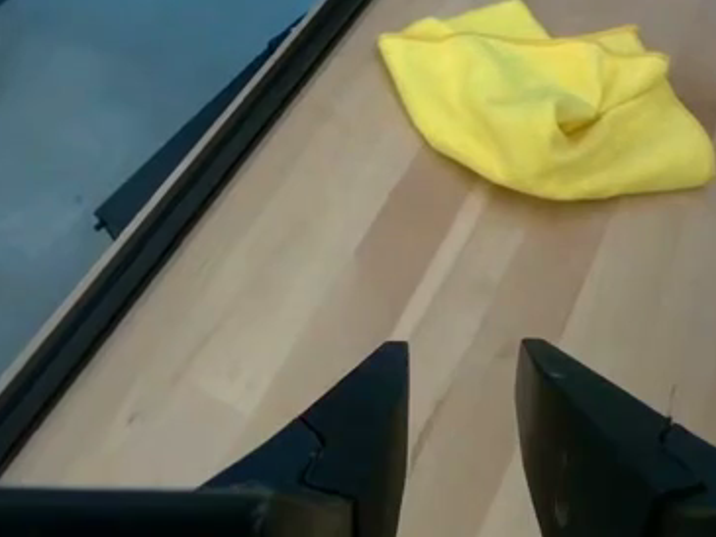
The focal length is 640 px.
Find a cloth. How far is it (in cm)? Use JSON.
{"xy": [556, 112], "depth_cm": 40.7}
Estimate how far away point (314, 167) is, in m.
0.443
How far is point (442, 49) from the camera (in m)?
0.479
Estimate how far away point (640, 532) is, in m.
0.062
